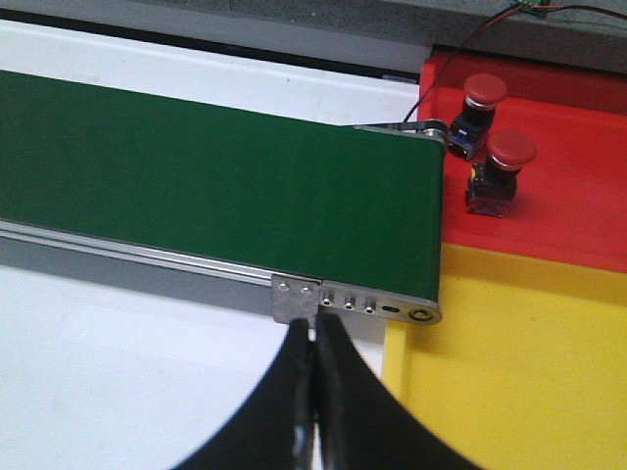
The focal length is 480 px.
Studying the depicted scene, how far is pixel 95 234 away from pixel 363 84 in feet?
1.127

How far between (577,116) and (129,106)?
459 mm

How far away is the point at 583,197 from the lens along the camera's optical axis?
461mm

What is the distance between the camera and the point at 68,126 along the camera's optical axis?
0.394 m

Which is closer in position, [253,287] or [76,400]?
[76,400]

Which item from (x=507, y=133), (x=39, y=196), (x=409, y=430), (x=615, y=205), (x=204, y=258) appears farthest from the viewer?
(x=615, y=205)

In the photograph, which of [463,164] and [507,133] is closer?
[507,133]

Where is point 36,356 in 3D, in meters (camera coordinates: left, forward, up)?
(0.198, 0.353, -0.096)

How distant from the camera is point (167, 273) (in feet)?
1.307

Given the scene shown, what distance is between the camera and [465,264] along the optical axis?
395mm

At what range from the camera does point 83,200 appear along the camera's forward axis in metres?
0.350

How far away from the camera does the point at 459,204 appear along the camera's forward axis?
45.0 cm

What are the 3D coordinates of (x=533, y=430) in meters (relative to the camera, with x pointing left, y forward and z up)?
(-0.153, 0.333, -0.141)

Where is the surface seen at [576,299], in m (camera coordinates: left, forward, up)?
(-0.215, 0.393, -0.061)

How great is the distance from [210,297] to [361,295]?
0.135m

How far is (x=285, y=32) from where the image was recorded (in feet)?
1.792

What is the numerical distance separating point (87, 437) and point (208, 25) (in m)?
0.438

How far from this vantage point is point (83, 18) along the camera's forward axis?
58.4cm

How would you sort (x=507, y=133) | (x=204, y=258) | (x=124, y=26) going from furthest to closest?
(x=124, y=26), (x=507, y=133), (x=204, y=258)

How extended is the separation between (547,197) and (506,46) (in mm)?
159

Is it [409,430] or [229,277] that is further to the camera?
[229,277]

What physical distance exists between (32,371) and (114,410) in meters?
0.069

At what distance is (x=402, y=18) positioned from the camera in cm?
49.0
